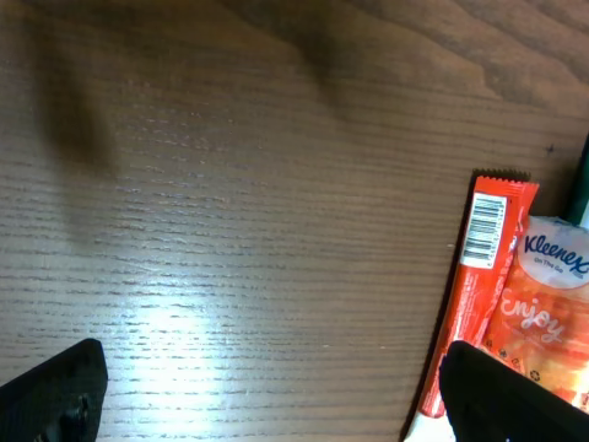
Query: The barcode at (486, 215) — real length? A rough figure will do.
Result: ~3 centimetres
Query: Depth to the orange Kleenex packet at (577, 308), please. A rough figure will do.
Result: ~17 centimetres
